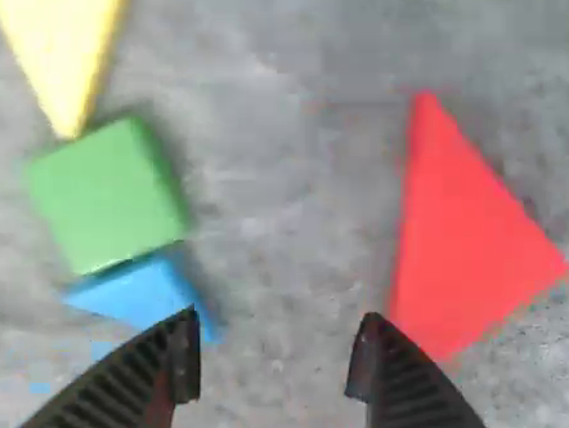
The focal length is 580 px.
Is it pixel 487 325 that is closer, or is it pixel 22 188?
pixel 22 188

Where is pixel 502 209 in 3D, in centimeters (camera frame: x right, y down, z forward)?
(6.5, -0.1, 18.0)

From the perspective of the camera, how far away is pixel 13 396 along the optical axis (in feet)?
0.623

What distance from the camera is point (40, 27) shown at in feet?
0.479

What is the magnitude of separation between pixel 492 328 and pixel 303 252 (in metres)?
0.069

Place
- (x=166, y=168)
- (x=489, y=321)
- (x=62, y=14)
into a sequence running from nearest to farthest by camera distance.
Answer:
(x=62, y=14), (x=166, y=168), (x=489, y=321)

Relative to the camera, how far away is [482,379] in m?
0.200

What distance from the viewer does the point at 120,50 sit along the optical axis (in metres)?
0.157

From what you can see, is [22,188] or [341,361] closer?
[22,188]

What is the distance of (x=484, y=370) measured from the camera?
7.85 inches

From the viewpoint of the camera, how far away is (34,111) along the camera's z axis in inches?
6.37

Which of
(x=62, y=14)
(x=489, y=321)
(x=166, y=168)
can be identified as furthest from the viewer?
(x=489, y=321)

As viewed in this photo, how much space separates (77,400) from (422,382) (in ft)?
0.201

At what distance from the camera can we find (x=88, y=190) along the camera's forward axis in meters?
0.160

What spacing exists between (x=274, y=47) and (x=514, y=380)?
136mm

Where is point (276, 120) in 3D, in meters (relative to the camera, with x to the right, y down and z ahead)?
(-0.002, -0.027, 0.166)

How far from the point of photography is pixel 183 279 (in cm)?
17.6

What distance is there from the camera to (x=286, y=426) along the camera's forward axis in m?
0.200

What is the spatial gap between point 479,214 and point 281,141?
0.211 feet

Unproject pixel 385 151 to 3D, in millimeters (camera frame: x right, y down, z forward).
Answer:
(29, -18, 172)

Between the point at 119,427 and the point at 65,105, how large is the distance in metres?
0.095

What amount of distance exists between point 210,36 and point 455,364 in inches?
5.16

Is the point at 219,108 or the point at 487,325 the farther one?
the point at 487,325
